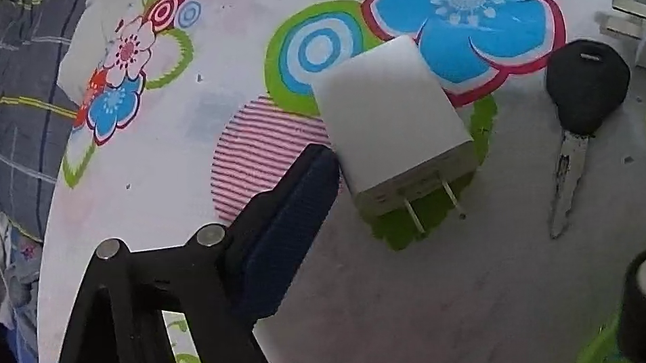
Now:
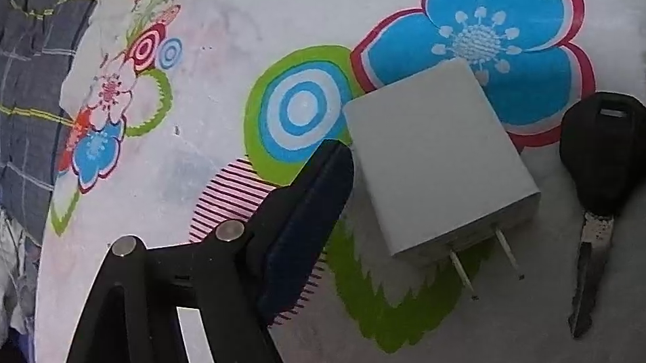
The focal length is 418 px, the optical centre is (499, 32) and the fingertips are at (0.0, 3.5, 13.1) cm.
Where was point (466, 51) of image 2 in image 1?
[459, 1]
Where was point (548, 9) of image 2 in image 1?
out of view
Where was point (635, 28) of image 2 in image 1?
out of view
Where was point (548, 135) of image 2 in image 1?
[527, 66]
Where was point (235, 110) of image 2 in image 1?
[256, 56]
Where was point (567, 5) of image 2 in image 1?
out of view
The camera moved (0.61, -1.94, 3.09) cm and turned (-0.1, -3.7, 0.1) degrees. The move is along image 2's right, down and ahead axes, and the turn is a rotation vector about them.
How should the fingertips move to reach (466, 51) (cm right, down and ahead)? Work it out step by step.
Match in image 1: (459, 1)
Lens distortion: small
Corrected for the turn = (459, 1) rotated by (0.1, 3.7, -0.1) degrees = (486, 0)
Shift in y = 0 − 51 = -51 px
Pixels from centre = 0 − 32 = -32 px
Depth = (focal length × move down − pixels from centre × move ahead) / shift = (418 × (-1.94) − (-32) × 3.09) / (-51) = (-810.92 − (-98.88)) / (-51) = -712.04 / (-51) = 14.0 cm
Right of the camera = (x − centre x) × depth / focal length = (466 − 499) × 14.0 / 418 = -1.1 cm
Down from the camera = (y − centre y) × depth / focal length = (51 − 32) × 14.0 / 418 = 0.6 cm
Offset = (right, down, depth) − fingertips = (-1.1, 0.6, 14.0) − (0.0, 3.5, 13.1) = (-1.1, -2.9, 0.9) cm
Between the fingers? no
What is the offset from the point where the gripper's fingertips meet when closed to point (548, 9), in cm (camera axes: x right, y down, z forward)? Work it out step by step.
Match in image 1: out of view, so can't triangulate
Estimated depth ≈ 15.7 cm
Right of the camera = (x − centre x) × depth / focal length = (548 − 499) × 15.7 / 418 = 1.8 cm
Down from the camera = (y − centre y) × depth / focal length = (9 − 32) × 15.7 / 418 = -0.9 cm
Offset = (right, down, depth) − fingertips = (1.8, -0.9, 15.7) − (0.0, 3.5, 13.1) = (1.8, -4.4, 2.6) cm
Between the fingers? no
